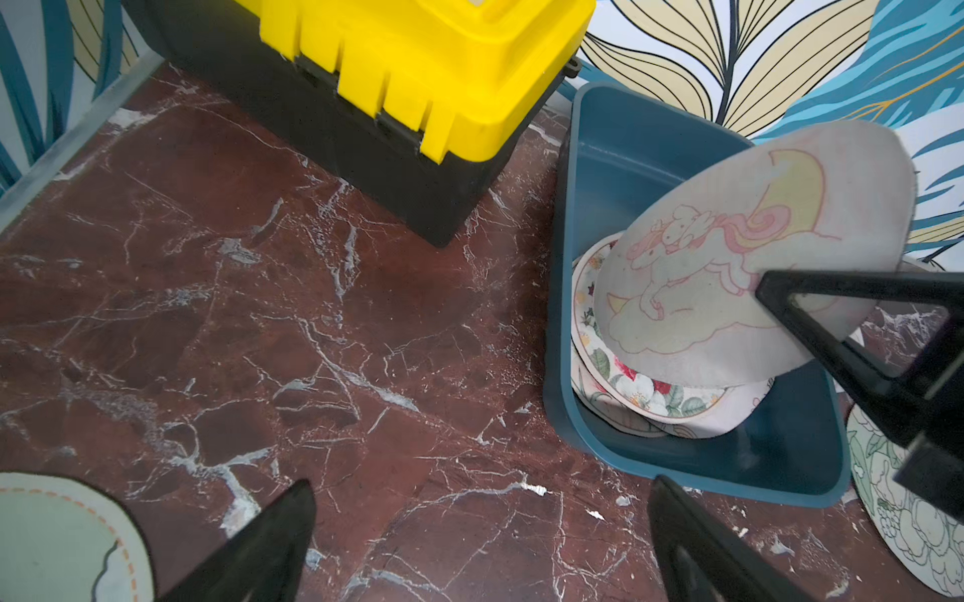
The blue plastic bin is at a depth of 41 centimeters.
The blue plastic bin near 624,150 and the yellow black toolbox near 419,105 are 32 centimeters apart.
